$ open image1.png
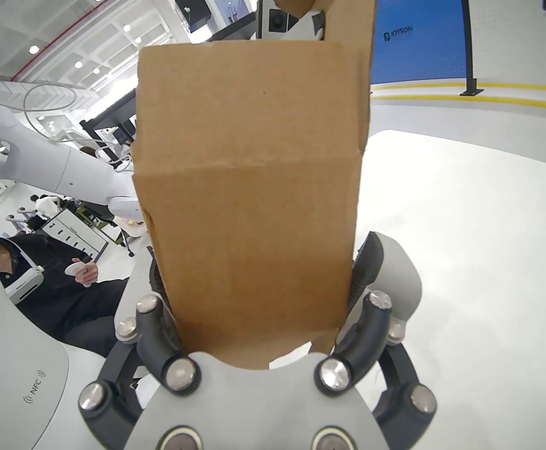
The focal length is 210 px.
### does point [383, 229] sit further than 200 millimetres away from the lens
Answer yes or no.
yes

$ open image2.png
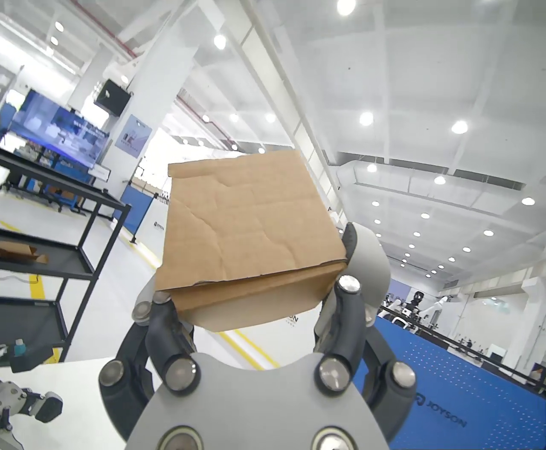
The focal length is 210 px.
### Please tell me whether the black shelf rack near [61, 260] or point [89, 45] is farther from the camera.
point [89, 45]

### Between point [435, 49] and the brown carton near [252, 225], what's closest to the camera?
brown carton near [252, 225]

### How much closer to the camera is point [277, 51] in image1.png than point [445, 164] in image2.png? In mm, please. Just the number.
3103

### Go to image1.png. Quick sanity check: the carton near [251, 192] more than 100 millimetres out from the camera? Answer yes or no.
no

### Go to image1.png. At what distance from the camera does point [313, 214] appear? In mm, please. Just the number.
79

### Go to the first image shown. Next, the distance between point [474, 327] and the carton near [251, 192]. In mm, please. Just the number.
315

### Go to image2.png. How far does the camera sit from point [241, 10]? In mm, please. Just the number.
2421

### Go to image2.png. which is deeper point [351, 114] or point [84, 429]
point [351, 114]

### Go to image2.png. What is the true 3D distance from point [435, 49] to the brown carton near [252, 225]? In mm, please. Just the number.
3179

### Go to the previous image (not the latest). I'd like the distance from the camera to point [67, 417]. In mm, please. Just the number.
239

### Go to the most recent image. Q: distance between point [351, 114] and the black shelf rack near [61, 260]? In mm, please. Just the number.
3745

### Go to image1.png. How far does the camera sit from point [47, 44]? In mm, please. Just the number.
3245

